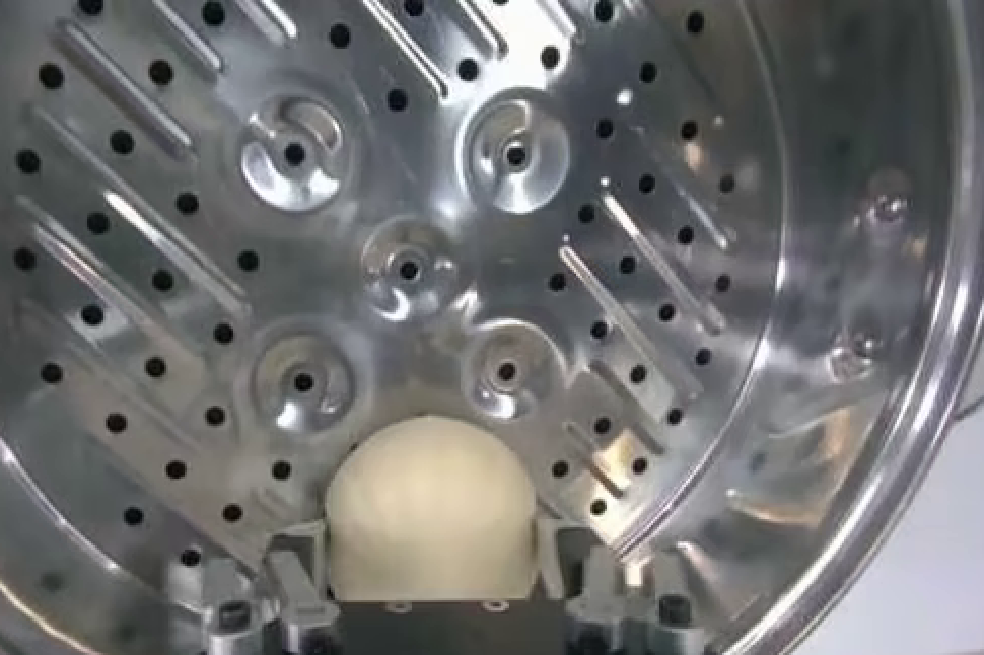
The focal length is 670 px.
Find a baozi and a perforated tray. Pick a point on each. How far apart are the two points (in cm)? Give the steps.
Baozi: at (429, 507), depth ≈ 23.1 cm
Perforated tray: at (51, 305), depth ≈ 20.7 cm
Difference across the image ≈ 13.5 cm
Depth difference = 23.1 - 20.7 = 2.4 cm
Distance = √(difference across the image² + depth difference²) = √(13.5² + 2.4²) = 13.7 cm
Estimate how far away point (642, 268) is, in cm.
23.9
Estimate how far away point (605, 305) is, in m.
0.240
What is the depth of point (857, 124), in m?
0.206
